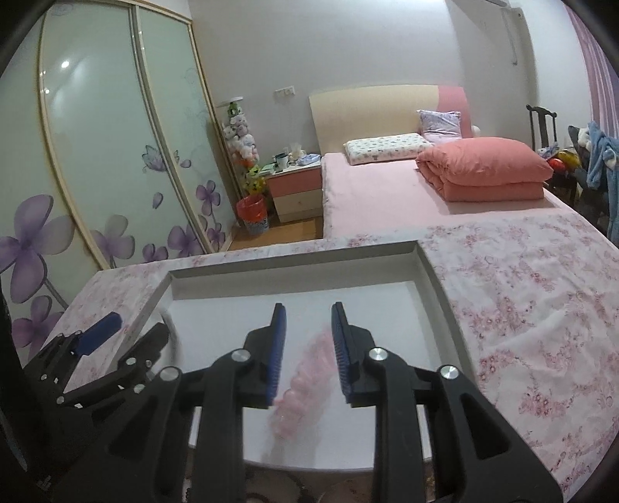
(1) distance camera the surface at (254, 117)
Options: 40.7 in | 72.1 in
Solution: 72.1 in
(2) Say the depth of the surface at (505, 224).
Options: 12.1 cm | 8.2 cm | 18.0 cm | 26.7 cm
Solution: 26.7 cm
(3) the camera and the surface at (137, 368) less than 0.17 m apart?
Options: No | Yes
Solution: Yes
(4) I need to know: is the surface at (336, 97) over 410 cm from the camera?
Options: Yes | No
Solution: No
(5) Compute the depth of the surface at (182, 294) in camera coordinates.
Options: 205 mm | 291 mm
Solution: 291 mm
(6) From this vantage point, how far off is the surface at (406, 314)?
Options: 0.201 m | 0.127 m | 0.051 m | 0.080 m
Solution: 0.201 m
